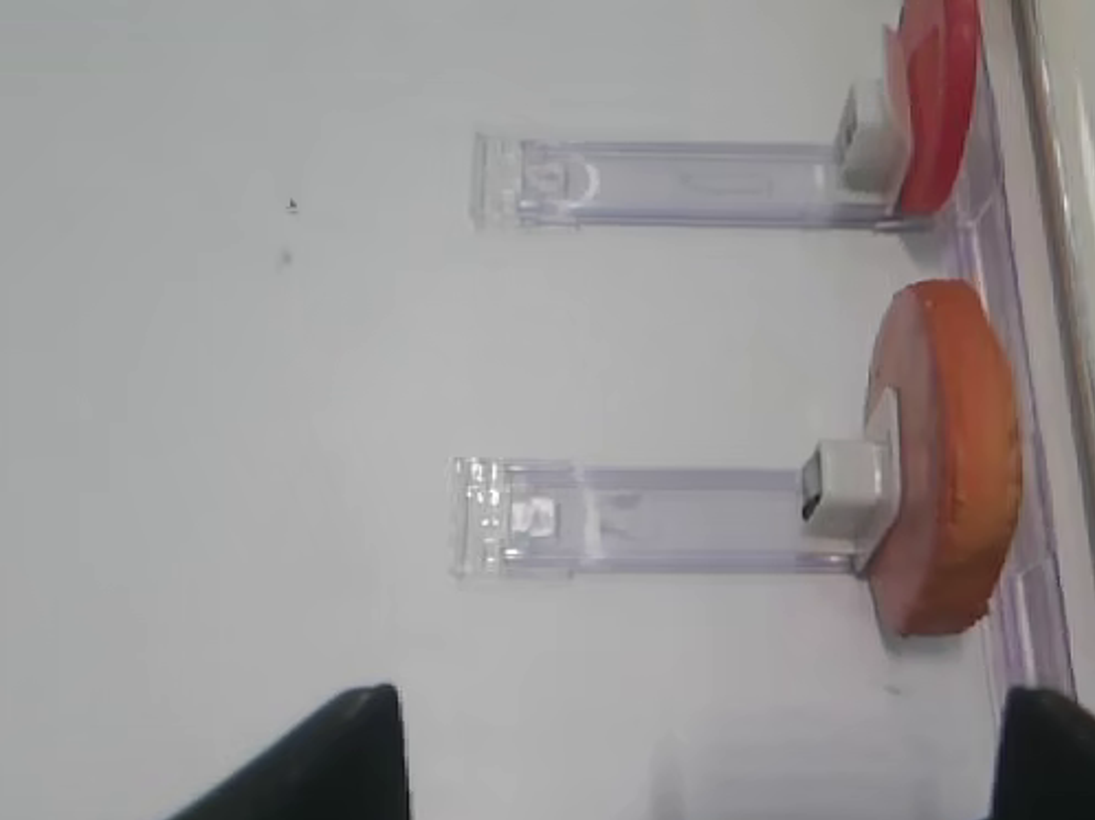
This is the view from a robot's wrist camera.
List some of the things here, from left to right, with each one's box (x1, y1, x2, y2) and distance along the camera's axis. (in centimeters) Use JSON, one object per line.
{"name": "clear plastic rail", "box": [451, 457, 855, 578], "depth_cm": 33.5}
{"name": "clear plastic rail", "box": [473, 134, 919, 229], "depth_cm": 38.1}
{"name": "red toy tomato slice", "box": [897, 0, 981, 215], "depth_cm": 32.4}

